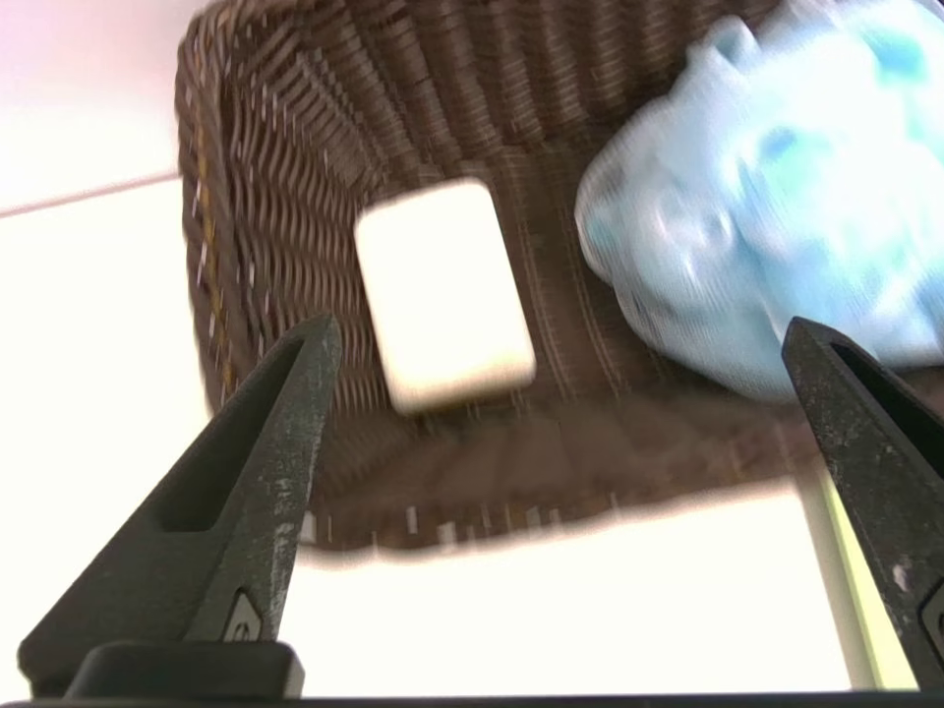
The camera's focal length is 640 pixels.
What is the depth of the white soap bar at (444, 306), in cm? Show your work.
Real span ≈ 9.8 cm
Endpoints: (416, 191), (468, 399)
Apparent span = √((468 - 416)² + (399 - 191)²) = 214 px
Depth = focal length × real span / apparent span = 640 × 9.8 / 214 = 29.3 cm
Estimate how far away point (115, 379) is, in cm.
31.3
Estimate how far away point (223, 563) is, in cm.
7.1
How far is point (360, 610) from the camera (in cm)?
27.6
